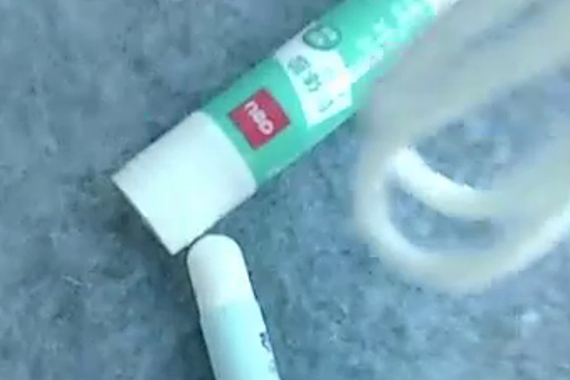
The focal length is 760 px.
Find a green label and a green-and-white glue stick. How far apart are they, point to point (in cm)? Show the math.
Green label: pixel (306, 88), depth ≈ 14.9 cm
Green-and-white glue stick: pixel (209, 163), depth ≈ 14.9 cm
Difference in the image plane ≈ 2.4 cm
Depth difference = 14.9 - 14.9 = 0.0 cm
Distance = sqrt(difference in the image plane^2 + depth difference^2) = sqrt(2.4^2 + 0.0^2) = 2.4 cm
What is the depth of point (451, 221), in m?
0.163
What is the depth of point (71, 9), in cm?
16.8
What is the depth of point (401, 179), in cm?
16.3
